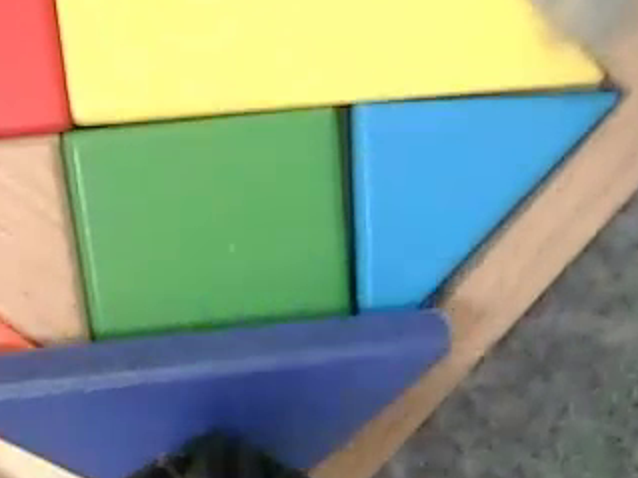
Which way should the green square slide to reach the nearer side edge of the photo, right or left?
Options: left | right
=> left
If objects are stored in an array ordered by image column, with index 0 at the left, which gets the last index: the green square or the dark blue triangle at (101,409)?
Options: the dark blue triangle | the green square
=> the green square
